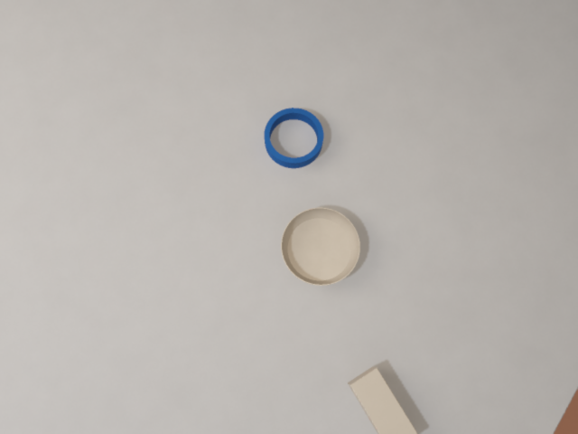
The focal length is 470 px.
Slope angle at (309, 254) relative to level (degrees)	0 deg
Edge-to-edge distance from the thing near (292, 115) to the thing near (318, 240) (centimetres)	8 centimetres
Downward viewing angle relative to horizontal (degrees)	75 deg
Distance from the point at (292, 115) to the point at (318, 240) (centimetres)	21 centimetres
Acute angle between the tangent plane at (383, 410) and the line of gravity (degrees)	90 deg
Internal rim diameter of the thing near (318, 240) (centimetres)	11 centimetres
